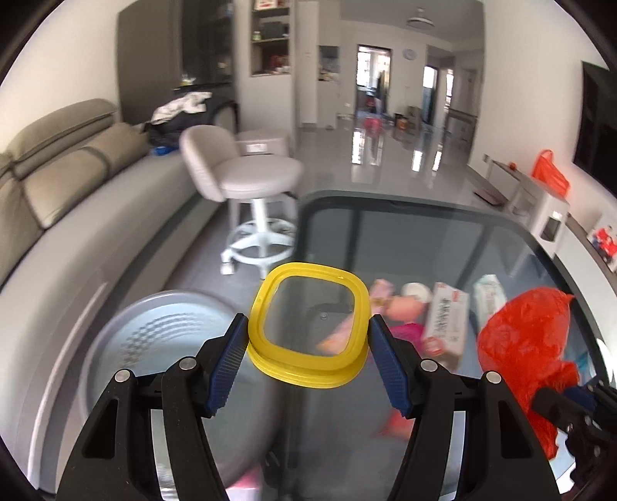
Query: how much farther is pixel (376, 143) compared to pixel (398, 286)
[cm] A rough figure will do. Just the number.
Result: 269
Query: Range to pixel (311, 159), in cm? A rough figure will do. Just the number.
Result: 233
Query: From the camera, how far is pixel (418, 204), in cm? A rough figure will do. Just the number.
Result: 54
